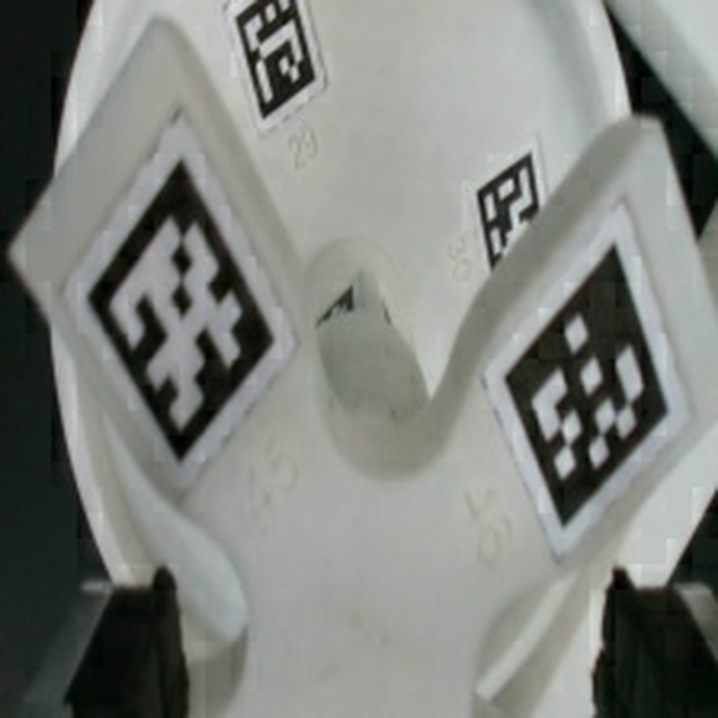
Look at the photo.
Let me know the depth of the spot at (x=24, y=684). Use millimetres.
219 millimetres
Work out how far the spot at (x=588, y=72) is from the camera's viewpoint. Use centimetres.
16.7 centimetres
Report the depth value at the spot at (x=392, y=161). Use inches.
7.0 inches
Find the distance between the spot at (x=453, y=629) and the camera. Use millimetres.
87 millimetres
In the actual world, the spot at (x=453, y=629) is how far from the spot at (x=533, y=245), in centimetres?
3.9 centimetres
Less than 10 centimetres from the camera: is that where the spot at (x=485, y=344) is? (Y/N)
Y
